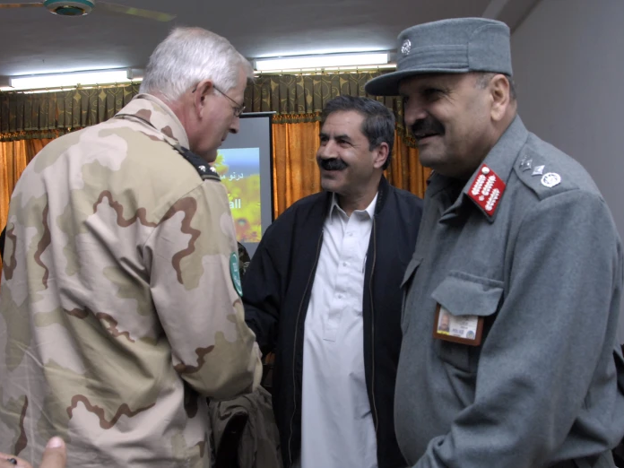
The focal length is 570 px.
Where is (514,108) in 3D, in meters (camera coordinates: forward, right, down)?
(1.05, 0.37, -0.23)

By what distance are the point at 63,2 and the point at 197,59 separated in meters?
1.89

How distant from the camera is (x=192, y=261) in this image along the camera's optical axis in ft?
3.42

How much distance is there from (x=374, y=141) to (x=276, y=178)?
13.3 feet

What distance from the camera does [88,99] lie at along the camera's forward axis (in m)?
6.22

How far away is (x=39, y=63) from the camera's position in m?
5.46

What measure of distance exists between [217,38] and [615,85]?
76.5 inches

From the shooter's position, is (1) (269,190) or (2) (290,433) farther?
(1) (269,190)

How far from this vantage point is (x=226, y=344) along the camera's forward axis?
1.11 metres

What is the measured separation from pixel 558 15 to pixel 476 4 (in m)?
1.07

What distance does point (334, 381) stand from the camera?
5.50 feet

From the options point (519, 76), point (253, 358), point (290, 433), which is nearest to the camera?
point (253, 358)

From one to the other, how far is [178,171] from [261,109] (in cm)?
507

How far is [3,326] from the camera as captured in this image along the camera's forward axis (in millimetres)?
1121

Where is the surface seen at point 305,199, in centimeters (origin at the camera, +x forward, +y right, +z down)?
(195, -2, -12)

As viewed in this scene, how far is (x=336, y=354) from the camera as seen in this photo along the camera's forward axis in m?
1.68

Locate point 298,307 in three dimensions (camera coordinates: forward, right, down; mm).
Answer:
(1722, -42, 222)

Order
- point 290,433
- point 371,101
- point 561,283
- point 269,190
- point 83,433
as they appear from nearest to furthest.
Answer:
point 561,283, point 83,433, point 290,433, point 371,101, point 269,190

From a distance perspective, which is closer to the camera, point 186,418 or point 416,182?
point 186,418

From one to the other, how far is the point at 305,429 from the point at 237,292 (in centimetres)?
74

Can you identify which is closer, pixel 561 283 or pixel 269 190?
pixel 561 283

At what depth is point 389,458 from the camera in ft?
5.17

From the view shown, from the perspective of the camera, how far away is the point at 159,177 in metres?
1.05
